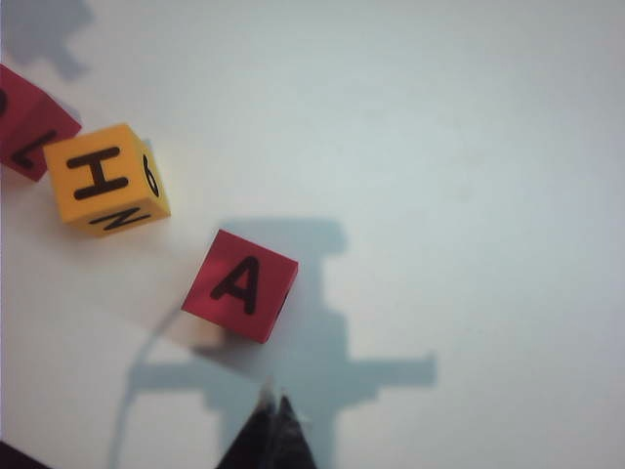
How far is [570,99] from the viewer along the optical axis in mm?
351

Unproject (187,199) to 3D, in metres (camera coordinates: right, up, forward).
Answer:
(-0.093, 0.024, 0.317)

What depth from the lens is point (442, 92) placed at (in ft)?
1.137

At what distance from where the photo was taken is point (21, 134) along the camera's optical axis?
27.2 centimetres

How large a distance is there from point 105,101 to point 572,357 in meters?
0.379

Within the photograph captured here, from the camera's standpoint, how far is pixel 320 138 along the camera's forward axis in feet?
1.091

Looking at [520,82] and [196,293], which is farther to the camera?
[520,82]

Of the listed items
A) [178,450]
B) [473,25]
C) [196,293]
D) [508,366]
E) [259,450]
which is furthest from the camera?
[473,25]

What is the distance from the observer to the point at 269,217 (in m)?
0.317

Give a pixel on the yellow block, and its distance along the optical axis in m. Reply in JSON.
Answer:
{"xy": [105, 179], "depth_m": 0.264}

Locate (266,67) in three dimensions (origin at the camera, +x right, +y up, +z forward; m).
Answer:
(-0.040, 0.127, 0.343)

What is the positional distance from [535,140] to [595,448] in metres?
0.220

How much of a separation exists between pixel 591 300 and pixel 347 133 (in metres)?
0.212

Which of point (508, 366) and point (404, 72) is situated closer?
point (508, 366)

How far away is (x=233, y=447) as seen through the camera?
0.261 feet

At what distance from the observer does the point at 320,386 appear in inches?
11.58

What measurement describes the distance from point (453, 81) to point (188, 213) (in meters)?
0.226

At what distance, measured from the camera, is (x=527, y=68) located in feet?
1.166
